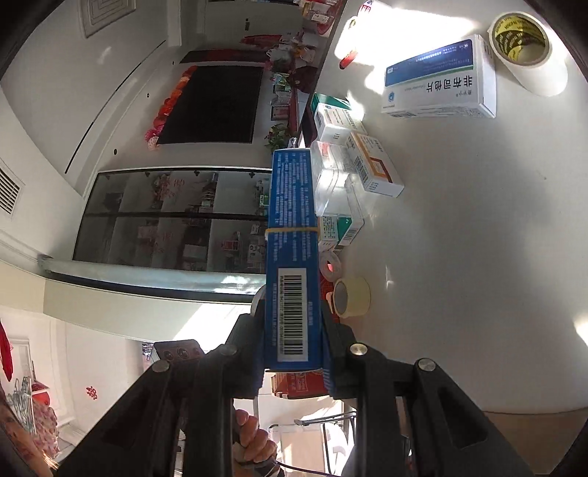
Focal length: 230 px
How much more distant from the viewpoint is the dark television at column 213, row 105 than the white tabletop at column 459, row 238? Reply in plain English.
The additional distance from the camera to the dark television at column 213, row 105, beyond the white tabletop at column 459, row 238, is 81.3 in.
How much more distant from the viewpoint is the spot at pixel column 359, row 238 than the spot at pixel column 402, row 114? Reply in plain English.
The additional distance from the camera to the spot at pixel column 359, row 238, beyond the spot at pixel column 402, row 114, is 4.7 in.
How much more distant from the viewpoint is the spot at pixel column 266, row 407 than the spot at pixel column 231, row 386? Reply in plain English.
The additional distance from the camera to the spot at pixel column 266, row 407, beyond the spot at pixel column 231, row 386, is 41.7 in.
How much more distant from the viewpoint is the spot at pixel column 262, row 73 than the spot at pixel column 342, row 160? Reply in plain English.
The additional distance from the camera to the spot at pixel column 262, row 73, beyond the spot at pixel column 342, row 160, is 98.1 in.
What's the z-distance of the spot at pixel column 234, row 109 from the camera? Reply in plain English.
The distance from the camera to the spot at pixel column 234, row 109 is 87.7 in.
